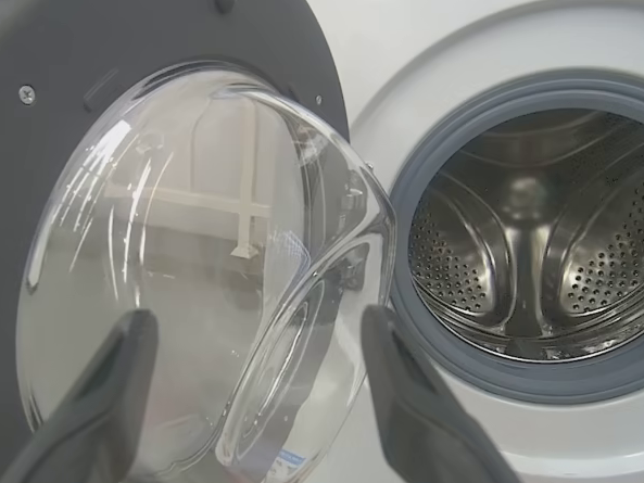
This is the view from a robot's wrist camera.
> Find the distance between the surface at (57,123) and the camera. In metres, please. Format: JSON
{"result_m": 0.216}
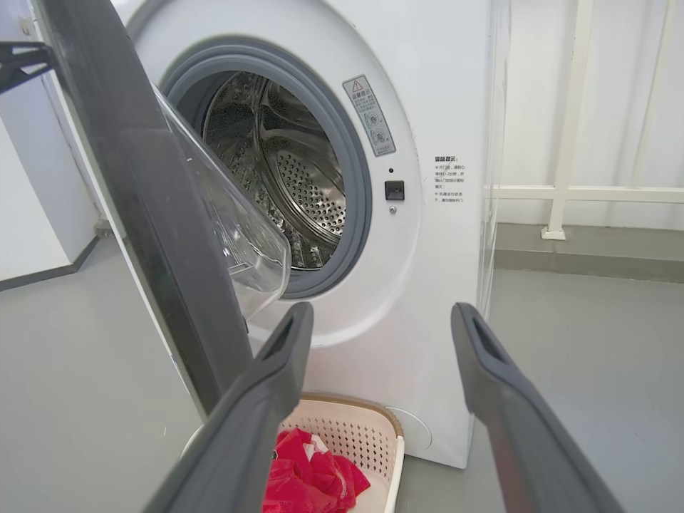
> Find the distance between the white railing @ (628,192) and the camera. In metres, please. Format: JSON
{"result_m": 0.916}
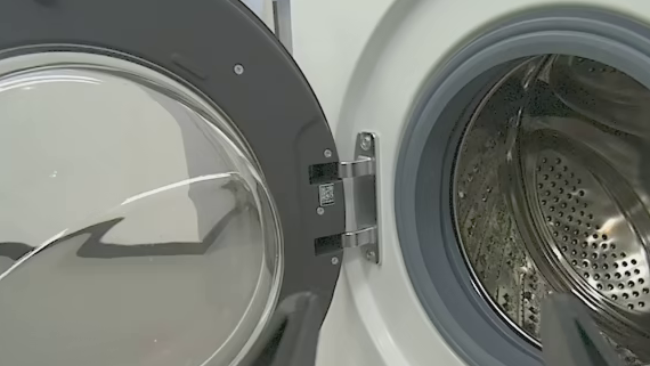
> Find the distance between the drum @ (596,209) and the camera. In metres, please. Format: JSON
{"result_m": 0.717}
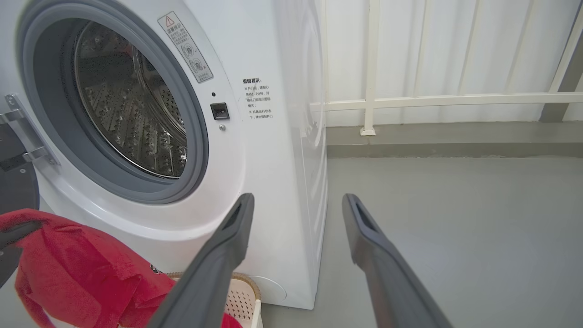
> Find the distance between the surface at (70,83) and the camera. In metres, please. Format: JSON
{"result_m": 0.393}
